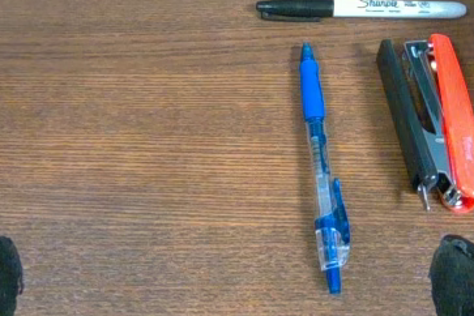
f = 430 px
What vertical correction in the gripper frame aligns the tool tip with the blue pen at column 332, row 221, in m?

0.065 down

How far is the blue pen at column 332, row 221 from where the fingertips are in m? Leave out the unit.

0.118

